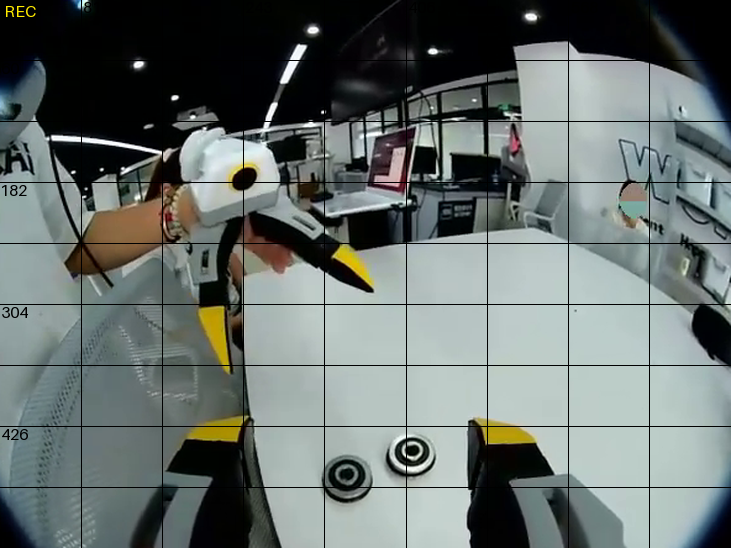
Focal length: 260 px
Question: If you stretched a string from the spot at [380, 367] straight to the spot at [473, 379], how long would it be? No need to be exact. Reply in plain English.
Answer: Straight-line distance, the spot at [380, 367] to the spot at [473, 379]: 5 in.

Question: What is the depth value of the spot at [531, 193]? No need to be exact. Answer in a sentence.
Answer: In this image, the depth of the spot at [531, 193] is roughly 75 in.

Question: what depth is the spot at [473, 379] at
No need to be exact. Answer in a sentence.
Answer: From the viewpoint of this photo, the spot at [473, 379] is 11 in away.

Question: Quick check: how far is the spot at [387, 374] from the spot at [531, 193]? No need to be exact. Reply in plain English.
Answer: Straight-line distance, the spot at [387, 374] to the spot at [531, 193]: 91 in.

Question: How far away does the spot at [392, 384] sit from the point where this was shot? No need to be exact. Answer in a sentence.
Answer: The camera is separated from the spot at [392, 384] by 11 in.

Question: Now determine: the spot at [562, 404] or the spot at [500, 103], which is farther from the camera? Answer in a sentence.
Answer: Comparing the spot at [500, 103] and the spot at [562, 404], the more distant object is the spot at [500, 103].

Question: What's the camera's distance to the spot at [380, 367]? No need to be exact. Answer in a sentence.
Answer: From where the picture was taken, the spot at [380, 367] is about 13 in away.

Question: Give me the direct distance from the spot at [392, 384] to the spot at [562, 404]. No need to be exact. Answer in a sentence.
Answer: Measured in 3D, the distance from the spot at [392, 384] to the spot at [562, 404] is 9 in.

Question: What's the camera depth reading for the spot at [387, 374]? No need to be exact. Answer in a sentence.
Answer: In camera coordinates, the spot at [387, 374] has a depth of 12 in.

